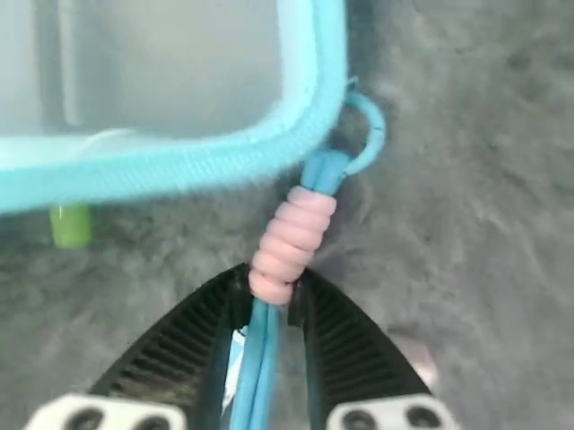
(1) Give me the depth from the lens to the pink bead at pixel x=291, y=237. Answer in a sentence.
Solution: The pink bead at pixel x=291, y=237 has a depth from the camera of 10.9 centimeters.
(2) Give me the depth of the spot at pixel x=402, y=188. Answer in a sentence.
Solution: The spot at pixel x=402, y=188 has a depth from the camera of 11.9 centimeters.
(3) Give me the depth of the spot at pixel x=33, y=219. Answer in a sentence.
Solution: The spot at pixel x=33, y=219 has a depth from the camera of 12.4 centimeters.
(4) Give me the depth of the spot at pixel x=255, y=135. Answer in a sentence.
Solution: The spot at pixel x=255, y=135 has a depth from the camera of 10.8 centimeters.
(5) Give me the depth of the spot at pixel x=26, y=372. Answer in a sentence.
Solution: The spot at pixel x=26, y=372 has a depth from the camera of 14.4 centimeters.
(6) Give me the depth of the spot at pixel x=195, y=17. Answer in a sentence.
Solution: The spot at pixel x=195, y=17 has a depth from the camera of 10.5 centimeters.
